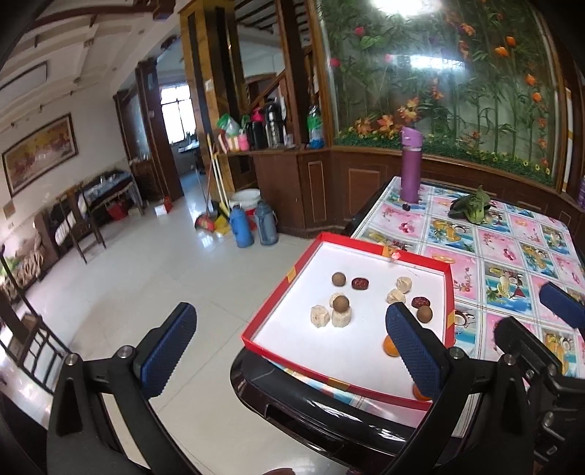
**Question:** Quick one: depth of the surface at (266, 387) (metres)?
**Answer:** 0.231 metres.

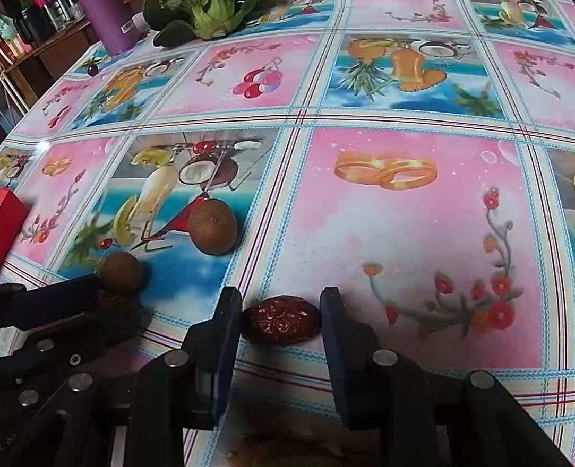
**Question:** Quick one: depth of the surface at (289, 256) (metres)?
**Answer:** 0.148 metres.

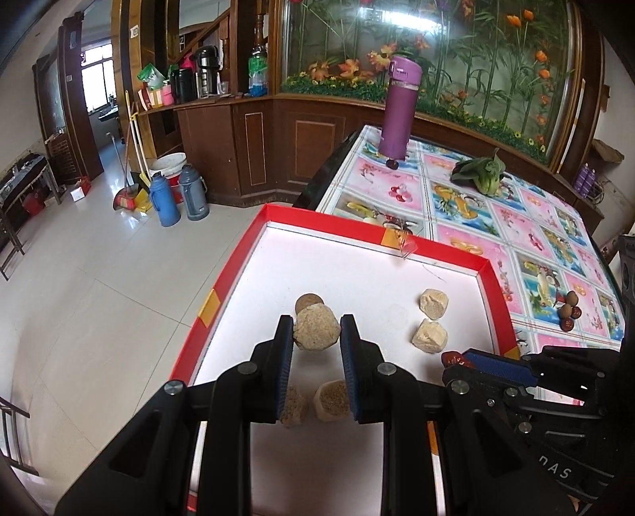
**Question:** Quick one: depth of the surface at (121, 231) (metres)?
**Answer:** 1.367 metres.

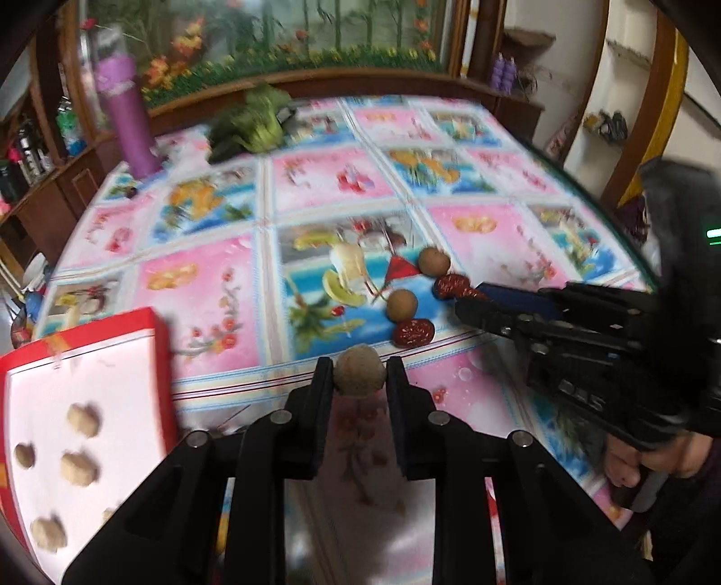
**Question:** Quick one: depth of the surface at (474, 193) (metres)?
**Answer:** 0.291 metres.

